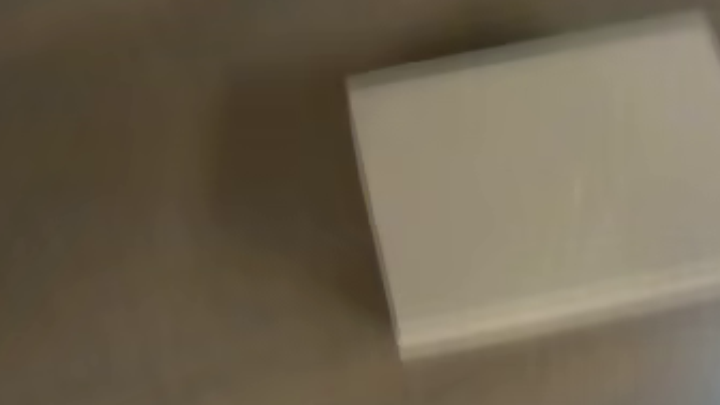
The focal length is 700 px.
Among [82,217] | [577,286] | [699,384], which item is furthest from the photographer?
[82,217]

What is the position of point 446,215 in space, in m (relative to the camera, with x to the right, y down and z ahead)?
(0.044, 0.006, 0.351)

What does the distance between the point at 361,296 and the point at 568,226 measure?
6.01 inches

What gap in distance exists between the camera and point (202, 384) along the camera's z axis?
44.2cm

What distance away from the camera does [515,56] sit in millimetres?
365

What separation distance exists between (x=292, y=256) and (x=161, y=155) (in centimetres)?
11.2

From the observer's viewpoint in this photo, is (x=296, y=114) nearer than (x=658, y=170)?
No

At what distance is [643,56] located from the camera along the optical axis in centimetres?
36.1

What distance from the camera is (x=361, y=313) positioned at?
446 mm

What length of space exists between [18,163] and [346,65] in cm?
23.1

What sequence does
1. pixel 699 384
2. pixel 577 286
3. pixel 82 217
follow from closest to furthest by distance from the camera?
pixel 577 286 → pixel 699 384 → pixel 82 217

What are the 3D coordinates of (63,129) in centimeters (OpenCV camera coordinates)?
(-20.2, -5.0, 47.5)

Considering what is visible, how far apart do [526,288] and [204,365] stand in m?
0.22

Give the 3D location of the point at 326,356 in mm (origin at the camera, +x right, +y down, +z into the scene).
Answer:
(-21, 98, 442)

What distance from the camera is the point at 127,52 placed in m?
0.48

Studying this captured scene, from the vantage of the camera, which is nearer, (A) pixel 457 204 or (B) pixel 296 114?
(A) pixel 457 204

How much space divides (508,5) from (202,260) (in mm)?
269

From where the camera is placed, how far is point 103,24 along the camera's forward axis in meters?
0.49

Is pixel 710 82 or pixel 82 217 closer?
pixel 710 82

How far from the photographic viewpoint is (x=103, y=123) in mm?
475

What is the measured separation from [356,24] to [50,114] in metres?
0.22

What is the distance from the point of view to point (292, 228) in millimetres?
457

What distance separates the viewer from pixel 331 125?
468 millimetres
